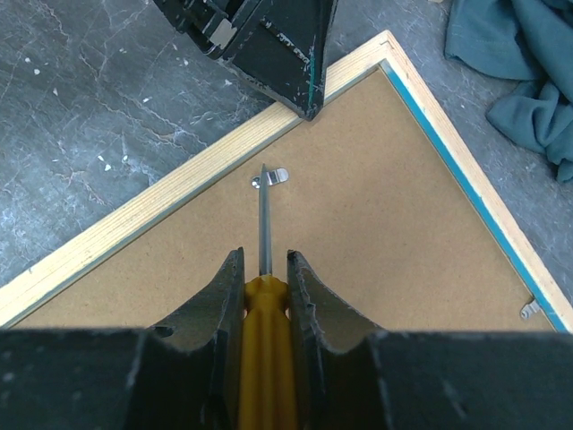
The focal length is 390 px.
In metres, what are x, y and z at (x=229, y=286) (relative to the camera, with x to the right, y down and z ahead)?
(-0.015, 0.019, 0.104)

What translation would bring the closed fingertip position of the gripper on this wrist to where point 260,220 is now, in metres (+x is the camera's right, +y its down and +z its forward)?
(-0.007, -0.014, 0.062)

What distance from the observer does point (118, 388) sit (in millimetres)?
32

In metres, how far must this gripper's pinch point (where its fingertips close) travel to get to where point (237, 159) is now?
0.07

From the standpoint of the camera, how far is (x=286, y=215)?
0.22m

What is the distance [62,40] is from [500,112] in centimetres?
28.5

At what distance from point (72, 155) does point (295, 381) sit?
169 millimetres

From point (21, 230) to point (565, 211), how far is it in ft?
1.20

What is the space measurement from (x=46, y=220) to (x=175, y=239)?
0.212ft

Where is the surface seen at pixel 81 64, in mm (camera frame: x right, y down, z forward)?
(-110, -80, 203)

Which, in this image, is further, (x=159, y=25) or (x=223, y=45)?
(x=159, y=25)

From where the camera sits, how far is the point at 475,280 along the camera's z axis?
25.5cm

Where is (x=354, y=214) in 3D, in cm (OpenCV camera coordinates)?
(4.1, 0.0, 23.3)

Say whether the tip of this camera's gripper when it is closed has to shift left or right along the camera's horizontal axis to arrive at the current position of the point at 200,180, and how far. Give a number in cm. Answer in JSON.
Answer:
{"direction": "left", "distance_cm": 3.6}

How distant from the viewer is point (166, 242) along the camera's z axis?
0.20m

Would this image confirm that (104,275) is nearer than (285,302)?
No

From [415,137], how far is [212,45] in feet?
0.50

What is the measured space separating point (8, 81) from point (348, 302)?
0.712 feet

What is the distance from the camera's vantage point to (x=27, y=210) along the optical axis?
0.19 m

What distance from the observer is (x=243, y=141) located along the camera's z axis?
20.4 centimetres

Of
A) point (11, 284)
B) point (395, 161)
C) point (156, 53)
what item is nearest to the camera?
point (11, 284)

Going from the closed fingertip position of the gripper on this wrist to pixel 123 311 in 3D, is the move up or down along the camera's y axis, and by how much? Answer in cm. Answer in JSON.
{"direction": "down", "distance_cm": 3.1}

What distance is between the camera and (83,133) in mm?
200

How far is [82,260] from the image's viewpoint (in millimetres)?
176

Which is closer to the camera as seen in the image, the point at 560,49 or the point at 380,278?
the point at 380,278

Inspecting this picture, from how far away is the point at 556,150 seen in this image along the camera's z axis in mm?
281

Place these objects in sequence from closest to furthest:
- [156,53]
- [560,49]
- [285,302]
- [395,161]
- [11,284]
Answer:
[285,302], [11,284], [156,53], [395,161], [560,49]
